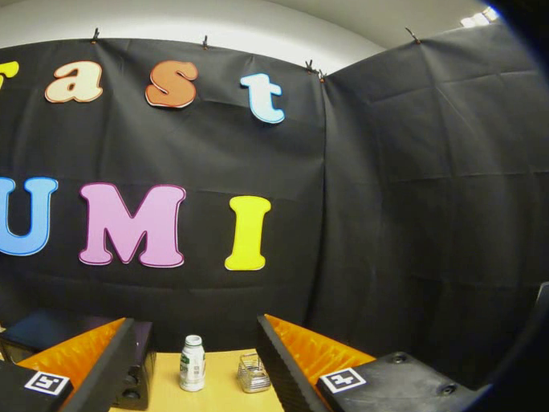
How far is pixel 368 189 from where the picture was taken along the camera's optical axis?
0.977m

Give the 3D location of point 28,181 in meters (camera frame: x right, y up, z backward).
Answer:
(-0.796, 0.103, -0.583)

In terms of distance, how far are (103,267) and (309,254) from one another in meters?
0.785

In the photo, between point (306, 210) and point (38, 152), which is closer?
point (38, 152)

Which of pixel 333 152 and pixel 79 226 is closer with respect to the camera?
pixel 79 226

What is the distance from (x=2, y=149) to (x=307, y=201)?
1207 millimetres

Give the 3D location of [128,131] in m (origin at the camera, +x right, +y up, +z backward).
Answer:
(-0.478, 0.300, -0.760)

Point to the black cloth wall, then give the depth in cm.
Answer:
(401, 231), 83.7 cm

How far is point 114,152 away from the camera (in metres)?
0.737

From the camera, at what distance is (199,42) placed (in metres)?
0.932

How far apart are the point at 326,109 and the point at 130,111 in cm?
85.2

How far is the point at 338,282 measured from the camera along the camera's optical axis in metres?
1.007

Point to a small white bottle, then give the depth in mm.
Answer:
(191, 363), 469 mm

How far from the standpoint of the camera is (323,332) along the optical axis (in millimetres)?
992

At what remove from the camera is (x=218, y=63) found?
93.2cm

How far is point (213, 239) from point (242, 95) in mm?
651

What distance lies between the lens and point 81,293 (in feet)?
2.137

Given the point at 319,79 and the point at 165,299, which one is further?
the point at 319,79

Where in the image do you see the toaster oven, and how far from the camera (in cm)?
(56, 338), 32.7 cm

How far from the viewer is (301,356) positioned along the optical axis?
0.325 ft

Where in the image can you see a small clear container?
[254,373]
